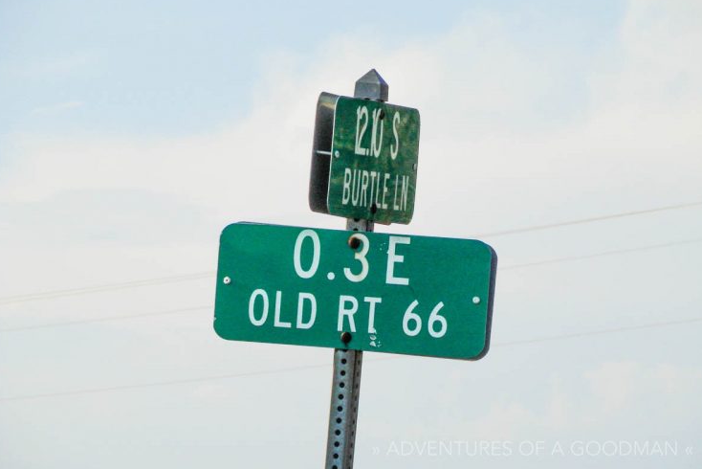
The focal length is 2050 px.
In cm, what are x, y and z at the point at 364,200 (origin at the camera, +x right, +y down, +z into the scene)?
(4, -11, 659)

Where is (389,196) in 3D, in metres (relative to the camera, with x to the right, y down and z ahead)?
(0.13, -0.12, 6.70)

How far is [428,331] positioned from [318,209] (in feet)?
2.21

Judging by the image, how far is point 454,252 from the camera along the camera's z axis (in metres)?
6.40

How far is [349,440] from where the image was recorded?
633 cm

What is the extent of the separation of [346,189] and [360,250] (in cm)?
20

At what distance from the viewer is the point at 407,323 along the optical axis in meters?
6.38

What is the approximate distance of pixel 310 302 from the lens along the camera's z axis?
6461mm

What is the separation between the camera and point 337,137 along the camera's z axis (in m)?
6.60

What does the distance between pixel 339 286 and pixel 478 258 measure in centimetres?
45

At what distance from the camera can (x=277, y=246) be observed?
21.5 ft

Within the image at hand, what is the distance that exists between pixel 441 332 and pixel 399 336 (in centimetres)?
14

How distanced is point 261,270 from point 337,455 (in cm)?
67

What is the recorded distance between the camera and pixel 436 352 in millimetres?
6375

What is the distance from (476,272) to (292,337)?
62 centimetres

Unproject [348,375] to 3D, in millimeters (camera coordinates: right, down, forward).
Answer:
(-7, 440, 6391)

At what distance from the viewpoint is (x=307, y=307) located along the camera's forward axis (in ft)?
21.2

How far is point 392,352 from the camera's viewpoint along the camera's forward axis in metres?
6.45
